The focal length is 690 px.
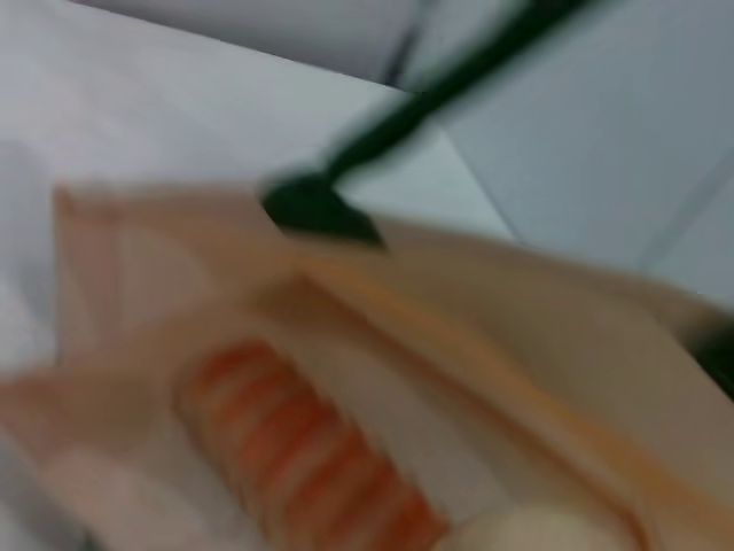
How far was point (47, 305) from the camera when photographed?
0.323 metres
